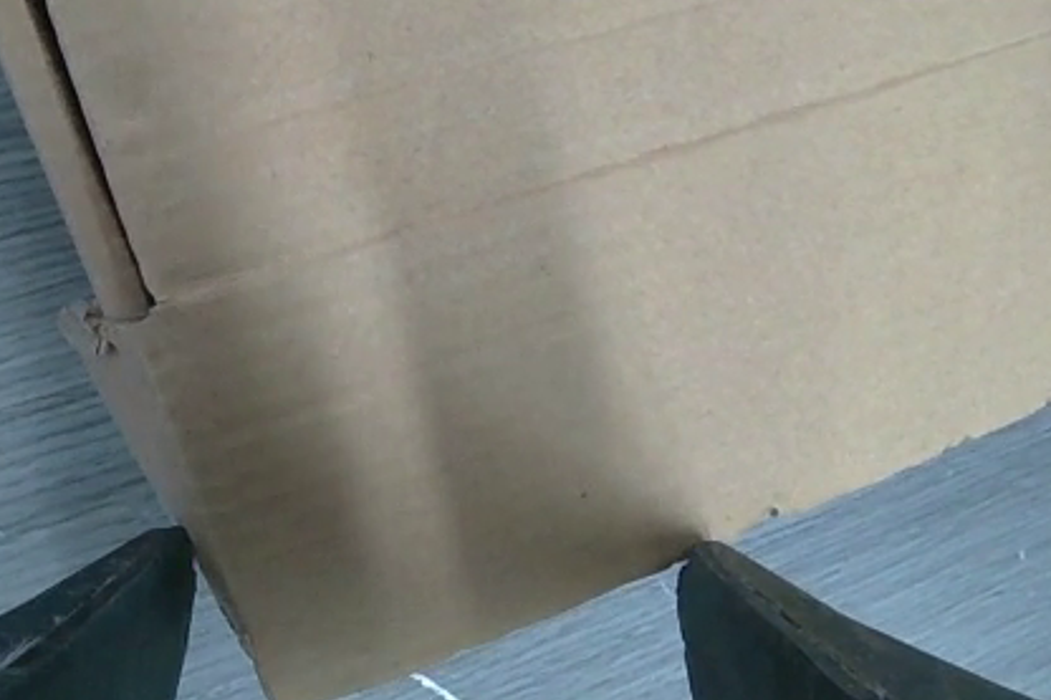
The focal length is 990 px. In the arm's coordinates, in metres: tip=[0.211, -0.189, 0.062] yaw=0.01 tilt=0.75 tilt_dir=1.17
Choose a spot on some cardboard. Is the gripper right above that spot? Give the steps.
Cardboard: pixel (567, 198)
Going straight down, the gripper lands at: (426, 544)
Error right in the image ≈ 0.014 m
Error up in the image ≈ 0.051 m
Image right, in the arm's axes = (cos(yaw), sin(yaw)) = (cos(0.01), sin(0.01)) = (1.000, 0.010)
Image up, in the arm's axes = (-sin(yaw), cos(yaw)) = (-0.010, 1.000)
Move = error right × image right + error up × image up = 0.014 × (1.000, 0.010) + 0.051 × (-0.010, 1.000) = (0.013, 0.051) m
Goal = tip + move = (0.211, -0.189) + (0.013, 0.051) = (0.224, -0.138) m
Distance to move = √(0.013² + 0.051²) = 0.053 m
Lined up (within 0.02 m)? 0.053 ≥ 0.02, so no
